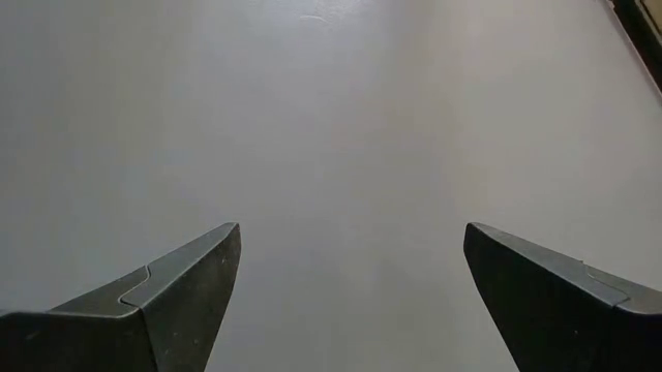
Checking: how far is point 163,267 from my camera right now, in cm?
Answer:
7.3 cm
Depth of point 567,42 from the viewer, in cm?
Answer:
33.7 cm
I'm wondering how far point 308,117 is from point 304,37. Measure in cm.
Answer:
6.5 cm
